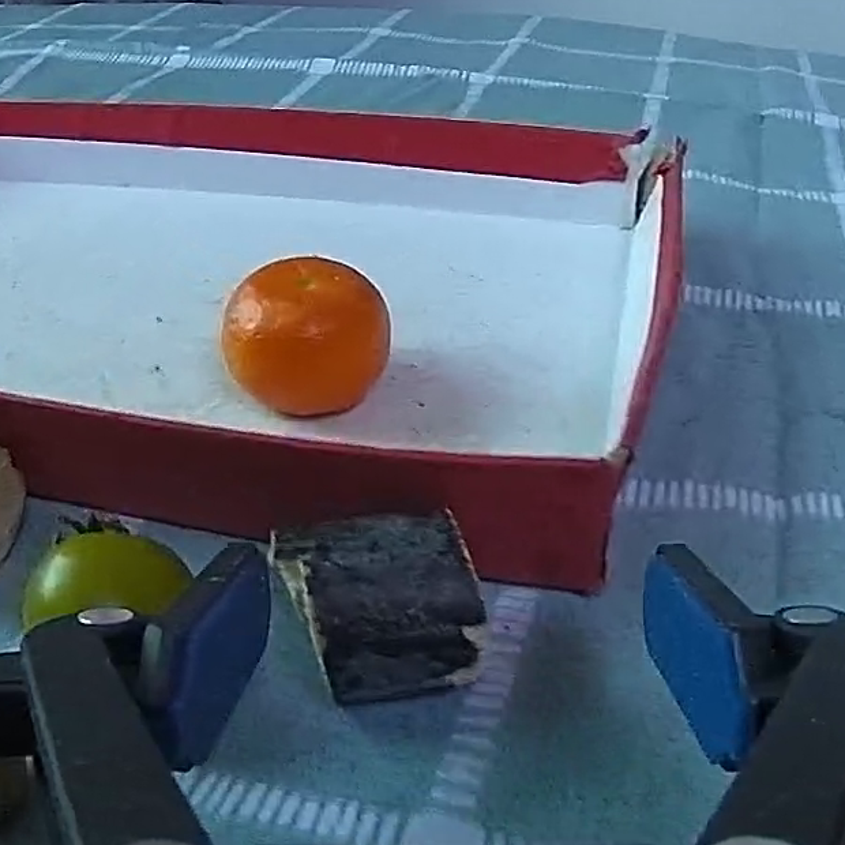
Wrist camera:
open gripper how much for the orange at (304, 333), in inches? 1.7 inches
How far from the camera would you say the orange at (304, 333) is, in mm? 251 millimetres
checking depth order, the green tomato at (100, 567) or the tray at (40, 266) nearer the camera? the green tomato
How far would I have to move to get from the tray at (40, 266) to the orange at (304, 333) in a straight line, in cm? 13.8 centimetres
